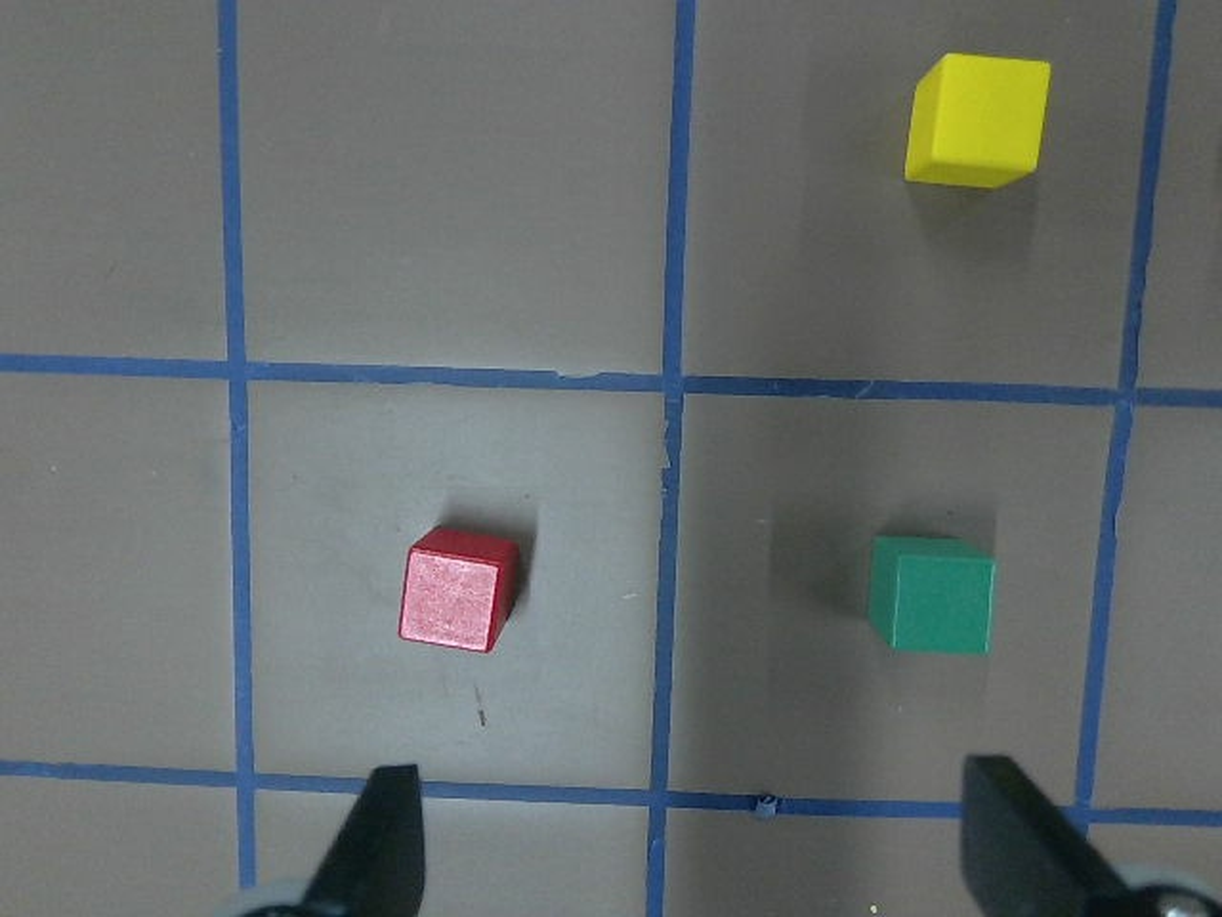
**With the camera turning leftward, would whatever is at the centre of the current view leave the shot earlier or later than the green block at column 930, row 583?**
later

**Plotting raw top-origin pixel (x, y) centers on a standard y-up chart, which point sits nearer the chart's bottom, the green block at column 930, row 583 or the yellow block at column 978, row 106?**
the yellow block

**Which has less clearance from the photo's top edge, the green block at column 930, row 583 or the yellow block at column 978, row 106?**
the yellow block

